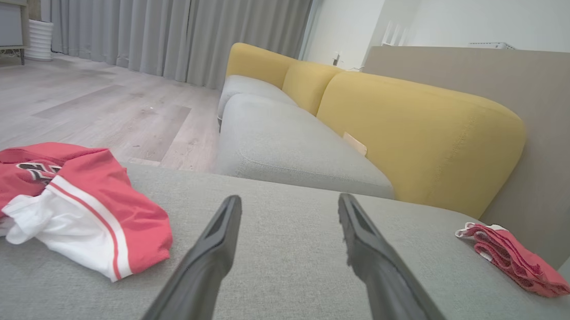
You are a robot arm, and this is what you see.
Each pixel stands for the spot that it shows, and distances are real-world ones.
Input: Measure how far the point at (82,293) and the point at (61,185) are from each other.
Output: approx. 12 centimetres
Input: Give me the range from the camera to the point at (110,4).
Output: approx. 307 centimetres
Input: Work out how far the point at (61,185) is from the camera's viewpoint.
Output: approx. 25 centimetres
